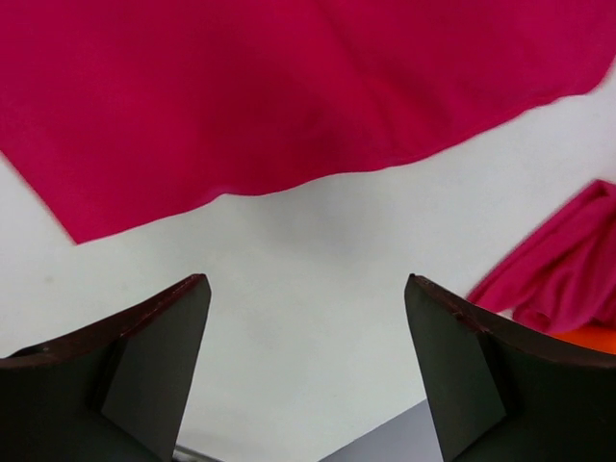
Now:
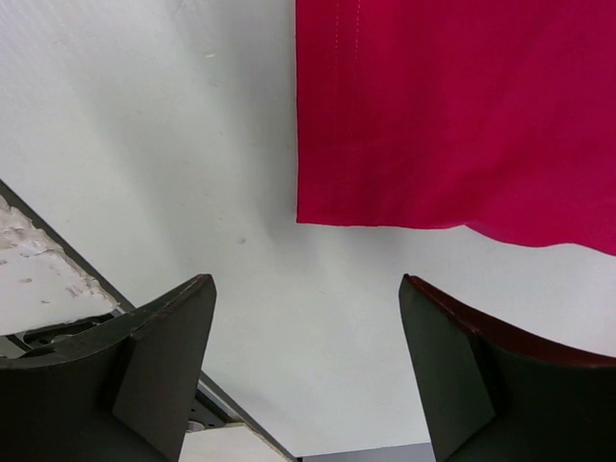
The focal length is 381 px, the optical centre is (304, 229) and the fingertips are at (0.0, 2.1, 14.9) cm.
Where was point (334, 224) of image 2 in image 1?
[111, 234]
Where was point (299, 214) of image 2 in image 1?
[74, 236]
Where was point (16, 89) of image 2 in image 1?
out of view
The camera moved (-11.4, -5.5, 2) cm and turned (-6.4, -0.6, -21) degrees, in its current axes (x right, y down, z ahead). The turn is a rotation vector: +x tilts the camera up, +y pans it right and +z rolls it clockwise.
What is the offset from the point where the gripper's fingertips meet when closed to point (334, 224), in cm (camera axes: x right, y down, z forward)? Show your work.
In image 1: (111, 234)
Lens distortion: small
With the camera's turn undone = (111, 234) rotated by (6.4, 0.6, 21) degrees = (132, 123)
Shift in x = 132 - 334 = -202 px
Pixels from centre = 132 - 304 = -172 px
Depth = (focal length · move right - pixels from centre · move ahead) / shift = (381 · (-11.4) - (-172) · 2) / (-202) = (-4343.4 - (-344)) / (-202) = -3999.4 / (-202) = 19.8 cm
Right of the camera = (x - centre x) · depth / focal length = (334 - 304) · 19.8 / 381 = 1.6 cm
Down from the camera = (y - centre y) · depth / focal length = (224 - 229) · 19.8 / 381 = -0.3 cm
Offset = (right, down, depth) - fingertips = (1.6, -0.3, 19.8) - (0.0, 2.1, 14.9) = (1.6, -2.4, 4.9) cm
Between the fingers? no
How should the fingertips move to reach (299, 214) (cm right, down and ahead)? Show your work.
In image 1: (74, 236)
Lens distortion: small
With the camera's turn undone = (74, 236) rotated by (6.4, 0.6, 21) degrees = (96, 111)
Shift in x = 96 - 299 = -203 px
Pixels from centre = 96 - 304 = -208 px
Depth = (focal length · move right - pixels from centre · move ahead) / shift = (381 · (-11.4) - (-208) · 2) / (-203) = (-4343.4 - (-416)) / (-203) = -3927.4 / (-203) = 19.3 cm
Right of the camera = (x - centre x) · depth / focal length = (299 - 304) · 19.3 / 381 = -0.3 cm
Down from the camera = (y - centre y) · depth / focal length = (214 - 229) · 19.3 / 381 = -0.8 cm
Offset = (right, down, depth) - fingertips = (-0.3, -0.8, 19.3) - (0.0, 2.1, 14.9) = (-0.3, -2.9, 4.4) cm
Between the fingers? no
